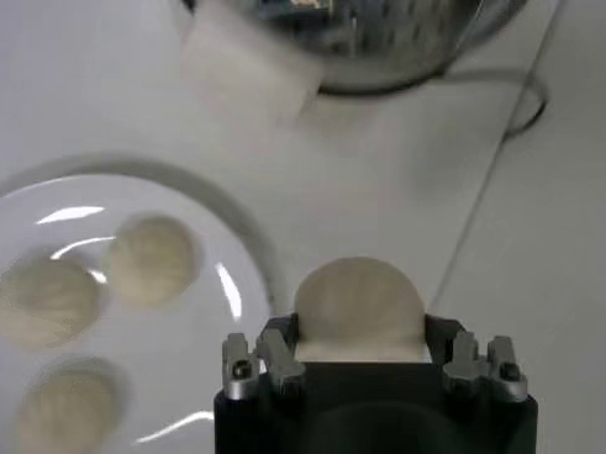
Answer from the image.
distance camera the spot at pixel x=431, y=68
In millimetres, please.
344 millimetres
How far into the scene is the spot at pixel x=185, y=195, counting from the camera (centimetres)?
45.9 centimetres
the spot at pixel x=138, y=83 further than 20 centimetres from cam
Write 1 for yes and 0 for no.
1
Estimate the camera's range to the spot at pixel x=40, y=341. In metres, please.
0.439 metres
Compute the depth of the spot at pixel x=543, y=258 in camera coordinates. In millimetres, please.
531 millimetres
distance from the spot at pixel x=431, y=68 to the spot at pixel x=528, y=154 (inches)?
10.4 inches
